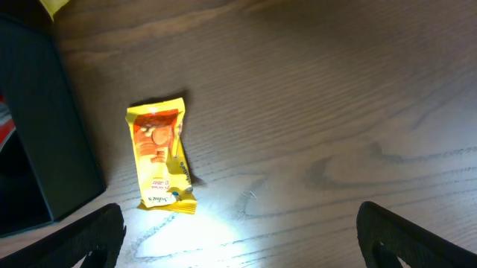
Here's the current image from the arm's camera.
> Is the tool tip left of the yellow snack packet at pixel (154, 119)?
No
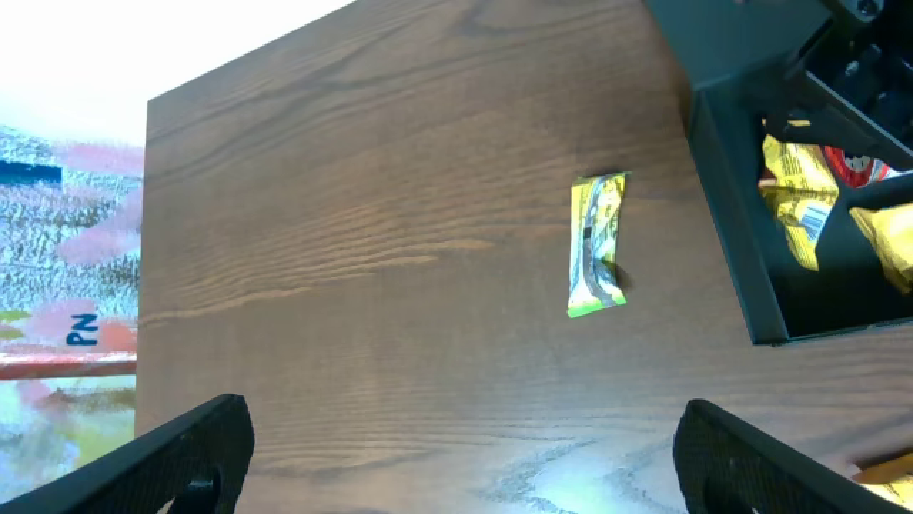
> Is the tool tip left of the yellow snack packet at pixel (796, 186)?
Yes
